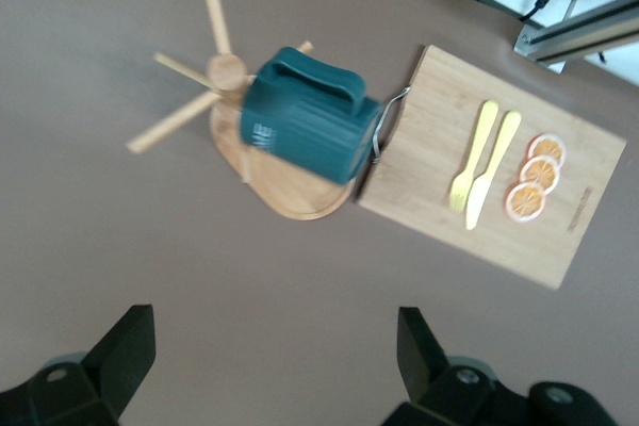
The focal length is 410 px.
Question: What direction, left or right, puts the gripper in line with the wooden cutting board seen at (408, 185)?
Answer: Right

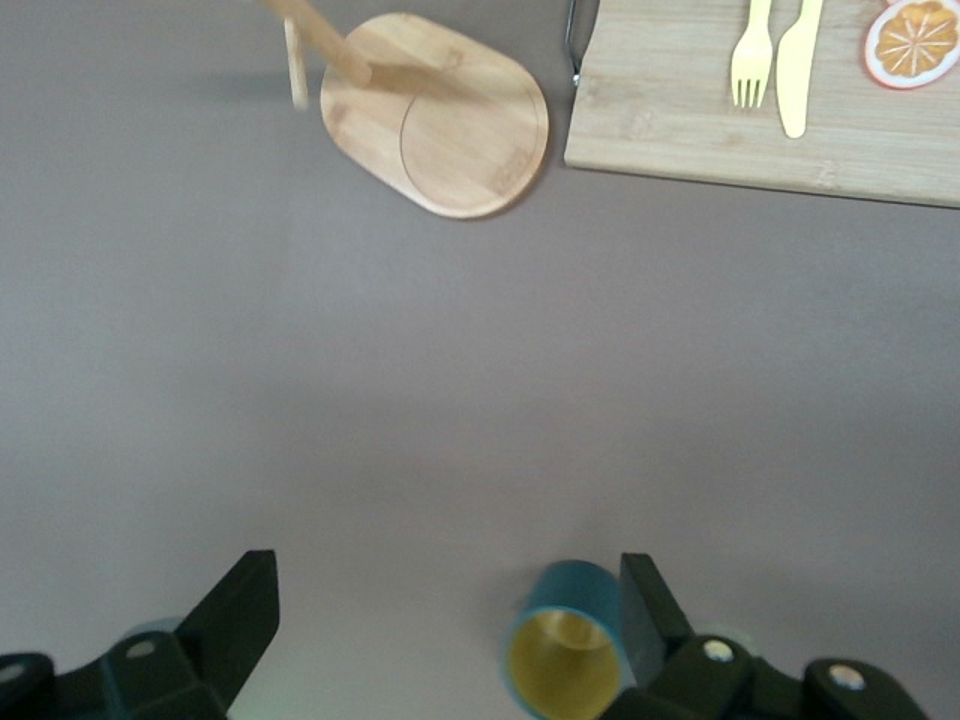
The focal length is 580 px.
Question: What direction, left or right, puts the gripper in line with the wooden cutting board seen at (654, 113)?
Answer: Right

